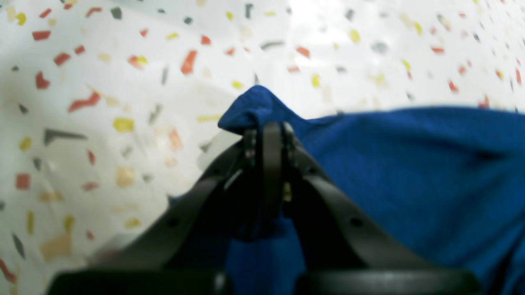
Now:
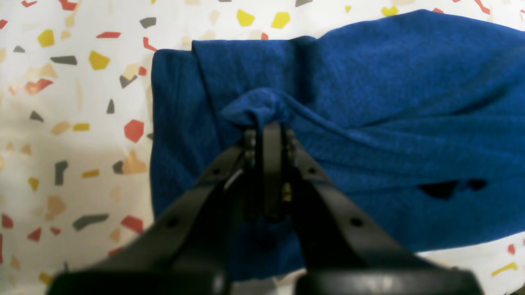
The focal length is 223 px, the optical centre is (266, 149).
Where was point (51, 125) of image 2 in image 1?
out of view
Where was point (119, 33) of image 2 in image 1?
out of view
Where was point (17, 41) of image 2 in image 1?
out of view
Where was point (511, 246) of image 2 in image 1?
out of view
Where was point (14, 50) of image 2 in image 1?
out of view
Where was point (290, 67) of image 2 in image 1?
out of view
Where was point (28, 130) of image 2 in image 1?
out of view
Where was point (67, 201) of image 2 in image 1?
out of view
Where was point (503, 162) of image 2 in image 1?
out of view
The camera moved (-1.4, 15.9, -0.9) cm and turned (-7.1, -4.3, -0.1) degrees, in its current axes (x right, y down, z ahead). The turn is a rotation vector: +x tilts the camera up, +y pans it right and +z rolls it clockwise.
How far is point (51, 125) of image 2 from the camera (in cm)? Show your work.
Match in image 1: out of view, so can't triangulate
Depth ≈ 13.8 cm
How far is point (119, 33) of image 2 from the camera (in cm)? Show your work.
Match in image 1: out of view, so can't triangulate
Depth ≈ 14.7 cm
